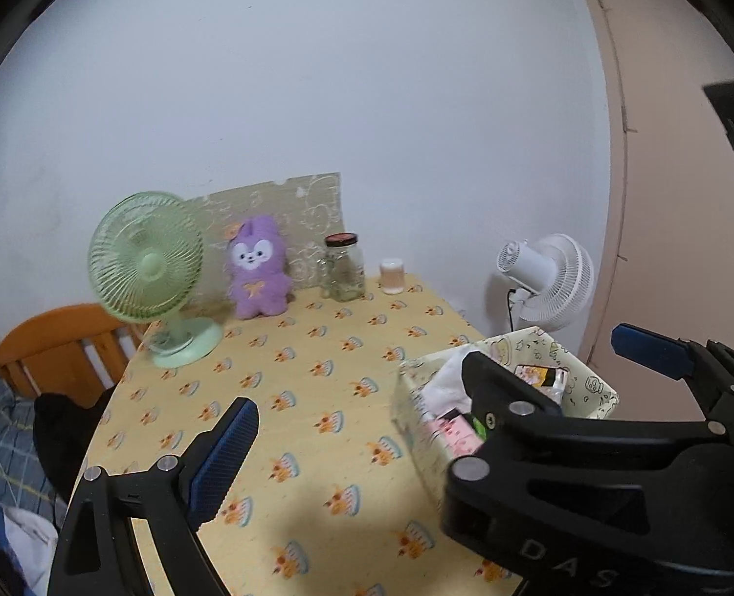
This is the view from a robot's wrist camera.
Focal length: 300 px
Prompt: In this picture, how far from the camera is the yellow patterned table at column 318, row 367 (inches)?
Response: 18.5 inches

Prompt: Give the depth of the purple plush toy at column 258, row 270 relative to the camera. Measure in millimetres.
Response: 612 millimetres

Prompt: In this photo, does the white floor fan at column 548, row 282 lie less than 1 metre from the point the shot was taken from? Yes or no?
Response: yes

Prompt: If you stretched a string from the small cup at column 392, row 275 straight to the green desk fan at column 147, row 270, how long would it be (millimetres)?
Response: 502 millimetres

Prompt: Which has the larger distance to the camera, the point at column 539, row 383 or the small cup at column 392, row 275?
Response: the small cup at column 392, row 275

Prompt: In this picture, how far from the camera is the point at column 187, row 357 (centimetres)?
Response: 49.9 centimetres

